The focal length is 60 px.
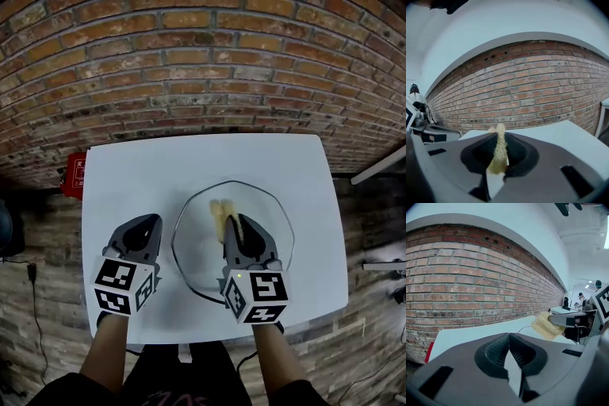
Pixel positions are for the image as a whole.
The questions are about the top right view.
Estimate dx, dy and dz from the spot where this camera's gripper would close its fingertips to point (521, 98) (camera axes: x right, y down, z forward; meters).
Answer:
(0.126, -0.081, 0.369)

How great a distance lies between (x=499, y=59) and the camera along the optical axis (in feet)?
1.51

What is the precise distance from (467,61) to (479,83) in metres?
0.33

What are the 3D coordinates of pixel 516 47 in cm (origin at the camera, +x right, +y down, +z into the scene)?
(8.8, -47.7, 42.6)

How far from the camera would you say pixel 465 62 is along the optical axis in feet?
1.67

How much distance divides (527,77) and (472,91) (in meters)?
0.53

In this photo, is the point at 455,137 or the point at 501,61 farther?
the point at 501,61

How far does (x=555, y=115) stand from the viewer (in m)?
0.44

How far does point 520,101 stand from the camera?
47.7 centimetres

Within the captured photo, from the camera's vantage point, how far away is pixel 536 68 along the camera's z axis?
1.409 feet

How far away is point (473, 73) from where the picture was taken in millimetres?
511

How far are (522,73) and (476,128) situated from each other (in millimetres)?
720

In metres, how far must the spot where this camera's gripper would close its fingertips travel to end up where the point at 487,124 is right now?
0.51

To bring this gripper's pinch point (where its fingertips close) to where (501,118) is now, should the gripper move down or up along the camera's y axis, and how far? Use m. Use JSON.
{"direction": "down", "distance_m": 0.096}

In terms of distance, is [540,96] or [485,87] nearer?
[540,96]

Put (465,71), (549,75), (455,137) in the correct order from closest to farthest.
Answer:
(455,137) < (549,75) < (465,71)

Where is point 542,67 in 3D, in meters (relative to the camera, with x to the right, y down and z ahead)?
(0.292, -0.274, 0.420)

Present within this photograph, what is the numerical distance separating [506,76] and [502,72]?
0.163ft

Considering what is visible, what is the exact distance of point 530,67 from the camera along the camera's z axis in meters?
0.43

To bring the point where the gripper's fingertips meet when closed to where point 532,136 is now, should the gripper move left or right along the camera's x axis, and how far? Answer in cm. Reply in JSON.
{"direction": "right", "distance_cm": 15.6}

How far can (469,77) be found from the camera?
52.2 cm

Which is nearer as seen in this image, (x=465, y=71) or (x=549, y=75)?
(x=549, y=75)

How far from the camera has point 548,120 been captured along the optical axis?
17.98 inches

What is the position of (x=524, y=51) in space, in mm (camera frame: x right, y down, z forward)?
(151, -424, 423)

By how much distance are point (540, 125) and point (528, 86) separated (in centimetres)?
34.2

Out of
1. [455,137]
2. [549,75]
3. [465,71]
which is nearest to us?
[455,137]

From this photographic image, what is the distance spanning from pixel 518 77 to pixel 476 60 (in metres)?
0.46
